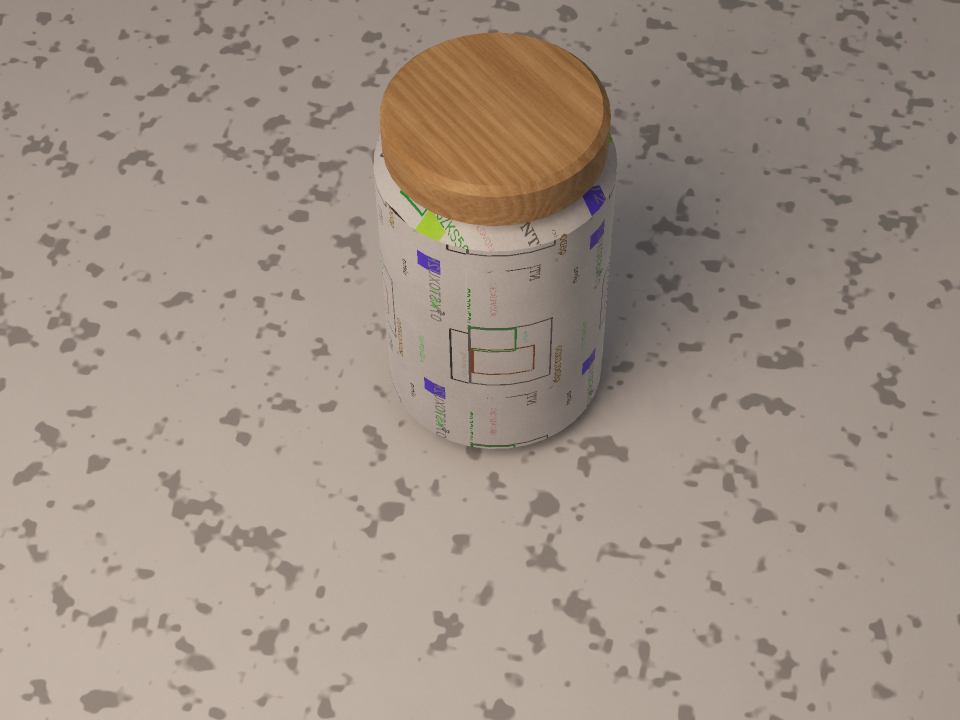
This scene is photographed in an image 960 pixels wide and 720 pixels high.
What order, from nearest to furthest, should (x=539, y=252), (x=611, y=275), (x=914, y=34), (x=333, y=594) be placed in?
(x=539, y=252) → (x=333, y=594) → (x=611, y=275) → (x=914, y=34)

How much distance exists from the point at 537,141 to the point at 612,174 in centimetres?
2.9

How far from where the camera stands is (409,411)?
0.537 metres

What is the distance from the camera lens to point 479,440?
1.729ft

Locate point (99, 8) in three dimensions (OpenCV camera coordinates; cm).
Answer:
(-14.3, -13.3, 66.1)

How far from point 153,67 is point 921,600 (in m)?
0.332

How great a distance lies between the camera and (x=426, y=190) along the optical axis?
45.1 centimetres

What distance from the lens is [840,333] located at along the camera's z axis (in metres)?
0.563

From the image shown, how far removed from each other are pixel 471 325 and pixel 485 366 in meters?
0.018

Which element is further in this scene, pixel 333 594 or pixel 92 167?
pixel 92 167

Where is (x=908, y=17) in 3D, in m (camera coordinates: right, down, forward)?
(0.160, -0.128, 0.654)

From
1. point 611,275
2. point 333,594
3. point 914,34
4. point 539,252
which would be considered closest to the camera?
point 539,252

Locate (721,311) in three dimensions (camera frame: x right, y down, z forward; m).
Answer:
(0.078, -0.016, 0.569)

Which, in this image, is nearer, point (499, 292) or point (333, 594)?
point (499, 292)

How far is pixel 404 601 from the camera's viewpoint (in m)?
0.505

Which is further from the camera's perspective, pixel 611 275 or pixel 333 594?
pixel 611 275

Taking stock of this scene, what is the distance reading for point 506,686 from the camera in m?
0.488

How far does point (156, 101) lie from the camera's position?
63.0cm

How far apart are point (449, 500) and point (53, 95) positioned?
226mm

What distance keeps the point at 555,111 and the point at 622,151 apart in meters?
0.156

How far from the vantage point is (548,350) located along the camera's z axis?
1.630ft

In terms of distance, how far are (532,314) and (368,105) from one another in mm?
176

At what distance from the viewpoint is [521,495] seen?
1.728ft
